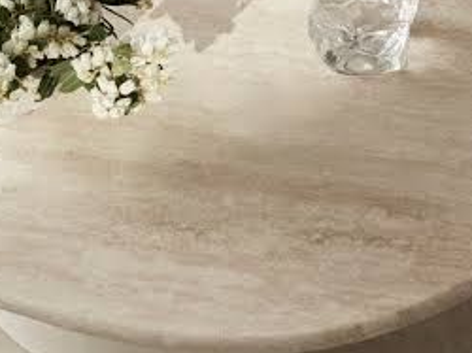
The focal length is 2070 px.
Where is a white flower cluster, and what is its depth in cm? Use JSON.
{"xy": [129, 70], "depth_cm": 198.4}
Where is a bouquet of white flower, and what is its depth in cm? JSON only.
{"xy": [55, 19], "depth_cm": 200.8}
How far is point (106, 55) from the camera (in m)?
1.972
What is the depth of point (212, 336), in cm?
197.1
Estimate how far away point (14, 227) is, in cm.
205.2
